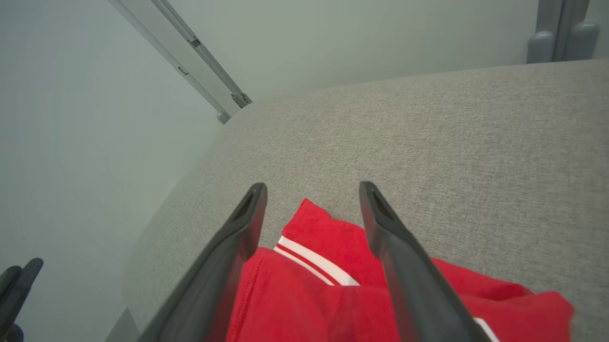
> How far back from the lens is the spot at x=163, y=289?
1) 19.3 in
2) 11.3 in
2)
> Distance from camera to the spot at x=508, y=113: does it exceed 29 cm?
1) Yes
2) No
2)
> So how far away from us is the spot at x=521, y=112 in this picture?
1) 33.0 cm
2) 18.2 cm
2)
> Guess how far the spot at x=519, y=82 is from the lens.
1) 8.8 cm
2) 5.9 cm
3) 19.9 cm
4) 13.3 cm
3)
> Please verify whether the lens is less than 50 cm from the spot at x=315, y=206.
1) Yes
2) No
1)
